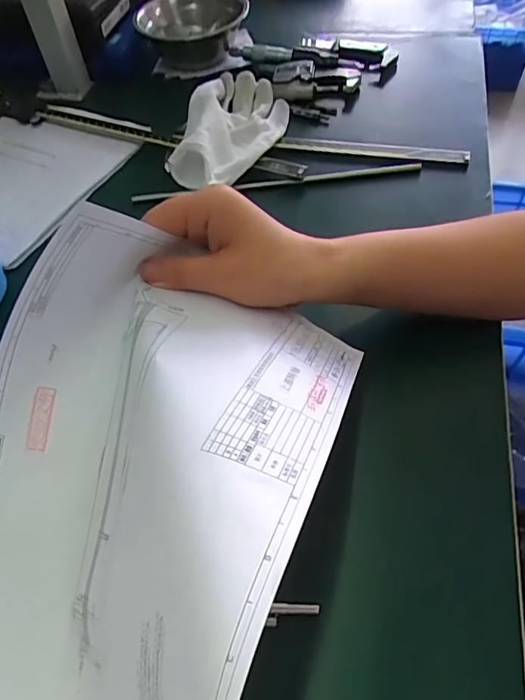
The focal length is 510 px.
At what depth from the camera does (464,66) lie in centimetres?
60.1

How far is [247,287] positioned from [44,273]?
0.106 meters

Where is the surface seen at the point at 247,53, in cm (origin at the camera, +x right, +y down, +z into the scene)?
(-1.6, -32.0, 54.7)

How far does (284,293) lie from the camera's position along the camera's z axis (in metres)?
0.288

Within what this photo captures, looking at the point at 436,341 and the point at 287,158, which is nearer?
the point at 436,341

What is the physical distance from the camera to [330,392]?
0.256m

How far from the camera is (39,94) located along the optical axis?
1.839 ft

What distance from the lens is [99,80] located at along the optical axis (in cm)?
55.1

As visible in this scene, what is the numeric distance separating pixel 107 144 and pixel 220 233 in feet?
0.944

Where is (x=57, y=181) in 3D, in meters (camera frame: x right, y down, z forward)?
(-0.194, -0.160, 0.481)

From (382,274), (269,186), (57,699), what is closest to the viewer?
(57,699)

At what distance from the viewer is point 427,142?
45.5cm

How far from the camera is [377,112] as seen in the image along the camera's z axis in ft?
1.807

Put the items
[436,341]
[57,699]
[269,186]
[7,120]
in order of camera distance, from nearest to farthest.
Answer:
[57,699], [436,341], [269,186], [7,120]

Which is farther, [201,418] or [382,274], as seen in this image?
[382,274]

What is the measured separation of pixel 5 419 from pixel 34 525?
0.059 meters

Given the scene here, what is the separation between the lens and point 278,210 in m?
0.475

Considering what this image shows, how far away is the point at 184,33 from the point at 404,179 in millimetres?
312

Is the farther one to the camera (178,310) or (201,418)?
(178,310)

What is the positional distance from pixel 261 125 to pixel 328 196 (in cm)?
9.4

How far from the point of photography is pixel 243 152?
0.452m

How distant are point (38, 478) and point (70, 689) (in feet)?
0.328

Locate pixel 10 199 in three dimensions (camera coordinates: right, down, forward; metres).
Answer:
(-0.234, -0.140, 0.471)
